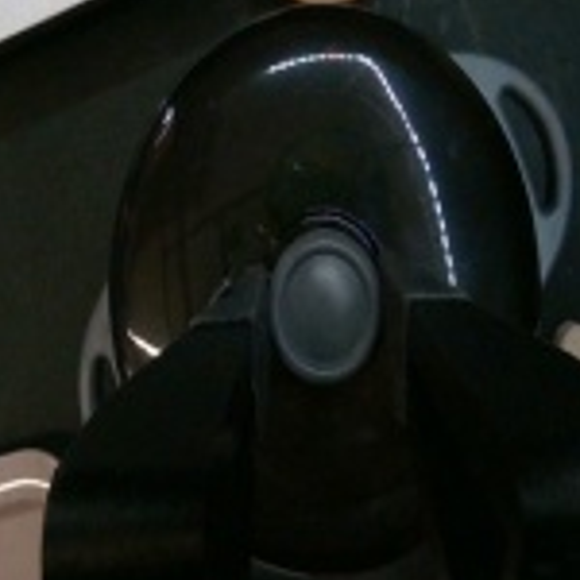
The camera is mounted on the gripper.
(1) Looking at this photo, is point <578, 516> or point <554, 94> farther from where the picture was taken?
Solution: Looks like point <554, 94>.
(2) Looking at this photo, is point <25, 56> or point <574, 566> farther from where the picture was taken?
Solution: Looks like point <25, 56>.
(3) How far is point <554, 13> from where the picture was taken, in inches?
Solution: 8.3 inches or so.
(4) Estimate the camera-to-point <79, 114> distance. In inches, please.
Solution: About 8.7 inches.
